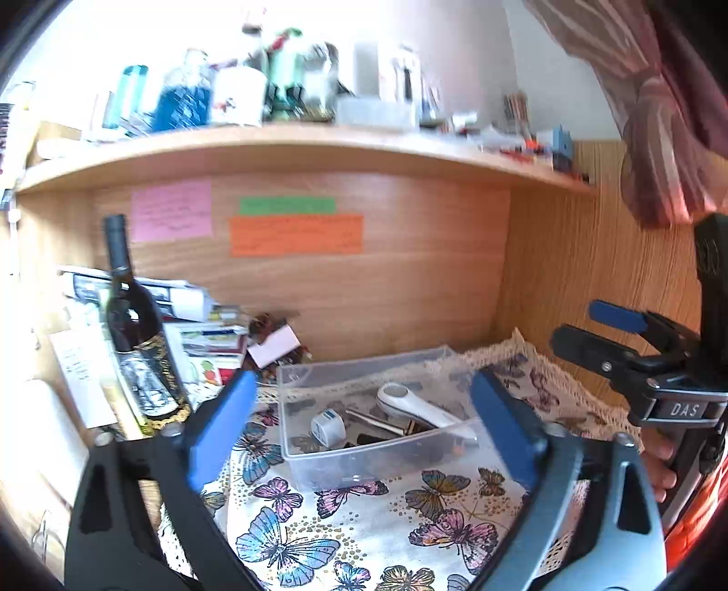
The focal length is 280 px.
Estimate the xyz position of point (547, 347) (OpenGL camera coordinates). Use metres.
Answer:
(0.339, -0.101, -0.430)

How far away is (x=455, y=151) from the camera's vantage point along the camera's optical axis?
21.7 cm

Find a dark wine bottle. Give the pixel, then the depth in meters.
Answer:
[137,336], 0.208 meters

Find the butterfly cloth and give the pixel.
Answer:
(364,537)

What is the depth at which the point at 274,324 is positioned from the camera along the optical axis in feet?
1.27

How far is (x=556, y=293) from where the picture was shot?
0.41m

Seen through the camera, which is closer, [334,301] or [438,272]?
[334,301]

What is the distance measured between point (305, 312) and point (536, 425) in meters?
0.42

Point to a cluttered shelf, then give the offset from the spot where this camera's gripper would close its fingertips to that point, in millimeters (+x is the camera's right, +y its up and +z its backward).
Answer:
(296,145), offset (-53, 151, -63)

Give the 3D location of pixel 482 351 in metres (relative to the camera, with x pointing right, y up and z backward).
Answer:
(0.229, -0.112, -0.498)

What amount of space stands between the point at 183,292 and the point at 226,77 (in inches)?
9.24

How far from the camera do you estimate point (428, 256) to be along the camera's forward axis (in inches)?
19.31

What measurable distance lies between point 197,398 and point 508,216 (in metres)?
0.64

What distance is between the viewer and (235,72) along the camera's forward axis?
0.543 feet

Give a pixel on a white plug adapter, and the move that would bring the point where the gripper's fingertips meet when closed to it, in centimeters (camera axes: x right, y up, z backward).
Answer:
(328,425), offset (-4.1, -11.8, -16.6)

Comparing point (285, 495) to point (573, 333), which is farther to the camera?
point (285, 495)

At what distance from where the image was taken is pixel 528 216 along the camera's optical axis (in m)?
0.46

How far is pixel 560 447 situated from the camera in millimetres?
55

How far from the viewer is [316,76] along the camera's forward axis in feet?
0.83

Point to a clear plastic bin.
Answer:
(364, 459)

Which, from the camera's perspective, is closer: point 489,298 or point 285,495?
point 285,495

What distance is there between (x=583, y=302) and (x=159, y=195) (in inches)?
27.15

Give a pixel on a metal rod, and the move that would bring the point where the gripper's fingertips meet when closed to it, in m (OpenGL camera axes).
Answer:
(369, 417), offset (0.007, -0.139, -0.232)
